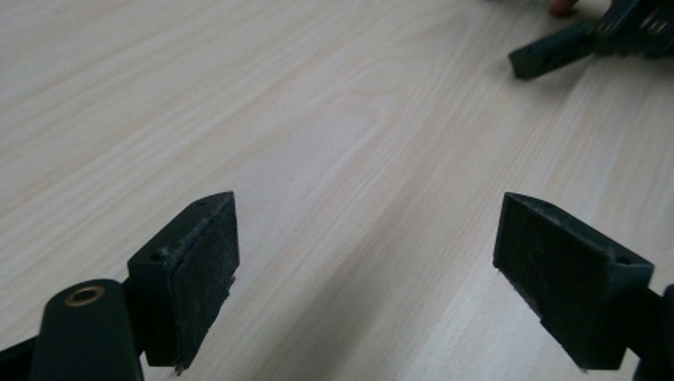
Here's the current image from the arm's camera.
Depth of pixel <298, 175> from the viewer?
Roughly 0.174 metres.
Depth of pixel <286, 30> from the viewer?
Roughly 0.223 metres.
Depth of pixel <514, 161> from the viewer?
Roughly 0.196 metres.
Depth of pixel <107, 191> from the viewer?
Roughly 0.157 metres.
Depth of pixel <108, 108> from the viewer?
Roughly 0.178 metres.
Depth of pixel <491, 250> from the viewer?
Roughly 0.169 metres.
